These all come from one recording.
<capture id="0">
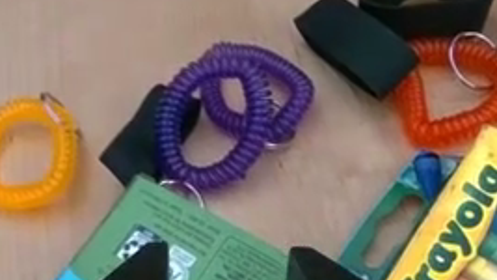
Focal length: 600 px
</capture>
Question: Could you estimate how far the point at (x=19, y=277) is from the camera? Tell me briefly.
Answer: Roughly 8.5 inches.

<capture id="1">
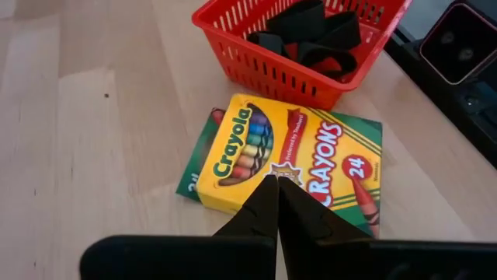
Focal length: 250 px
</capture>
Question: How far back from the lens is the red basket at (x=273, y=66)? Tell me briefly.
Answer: It's about 6.5 inches away.

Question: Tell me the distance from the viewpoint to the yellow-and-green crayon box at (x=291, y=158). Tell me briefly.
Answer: The camera is 6.0 inches from the yellow-and-green crayon box at (x=291, y=158).

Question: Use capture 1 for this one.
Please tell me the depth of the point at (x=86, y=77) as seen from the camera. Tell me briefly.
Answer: Approximately 9.1 inches.

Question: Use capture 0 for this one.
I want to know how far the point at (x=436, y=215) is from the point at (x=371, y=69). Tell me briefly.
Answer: Around 2.8 inches.

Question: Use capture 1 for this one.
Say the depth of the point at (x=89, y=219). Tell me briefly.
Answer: I'd say 6.4 inches.

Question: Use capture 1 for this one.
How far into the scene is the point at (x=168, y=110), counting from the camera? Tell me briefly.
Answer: 8.2 inches.

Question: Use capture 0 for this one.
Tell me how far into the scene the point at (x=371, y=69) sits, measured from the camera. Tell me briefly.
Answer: Around 9.4 inches.

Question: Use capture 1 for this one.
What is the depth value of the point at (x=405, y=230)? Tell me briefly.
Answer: 6.1 inches from the camera.

